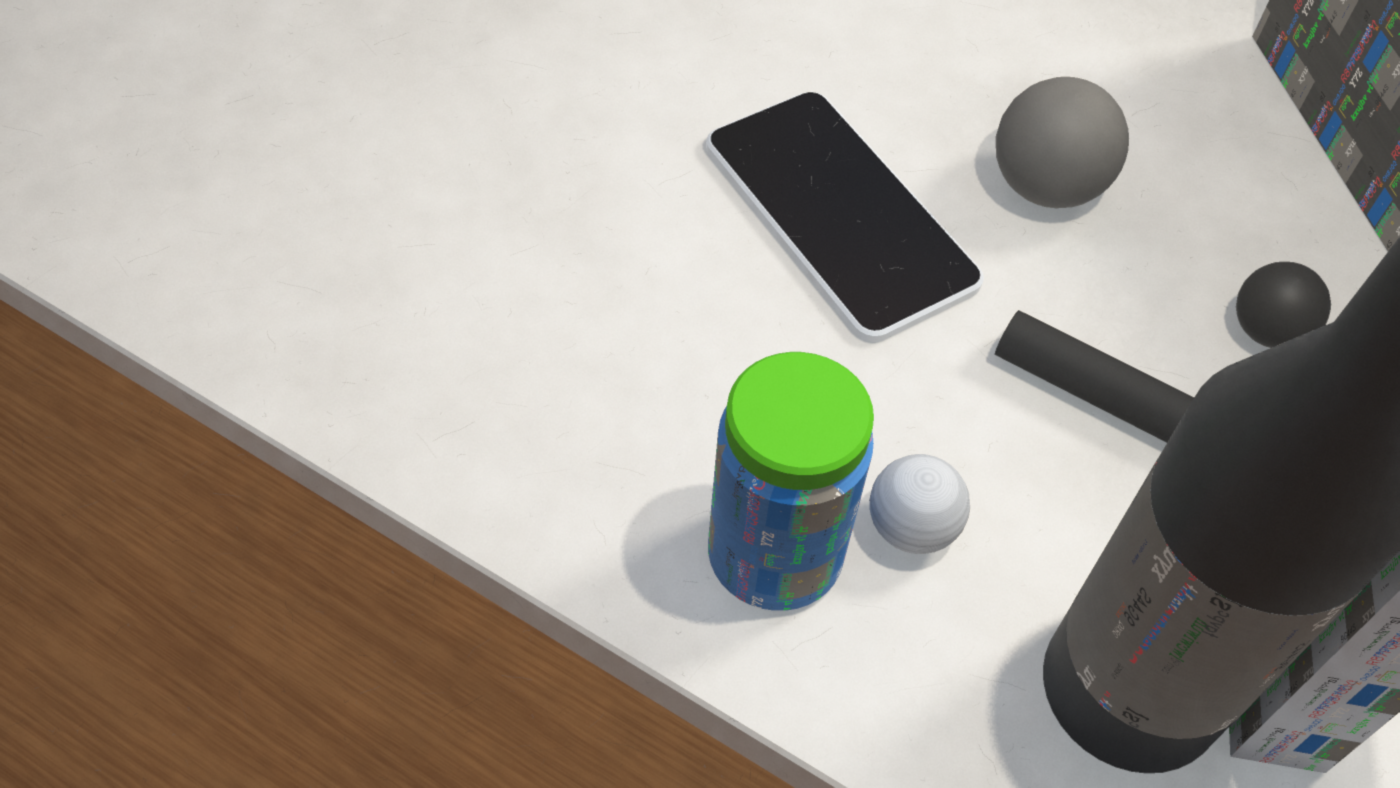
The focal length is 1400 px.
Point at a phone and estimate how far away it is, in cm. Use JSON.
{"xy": [844, 216], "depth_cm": 72.0}
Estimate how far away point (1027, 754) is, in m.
0.571
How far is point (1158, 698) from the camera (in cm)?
51.3
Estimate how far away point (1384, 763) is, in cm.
57.5
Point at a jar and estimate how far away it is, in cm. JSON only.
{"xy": [788, 479], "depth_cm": 51.1}
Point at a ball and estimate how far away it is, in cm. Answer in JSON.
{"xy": [919, 504], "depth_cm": 58.9}
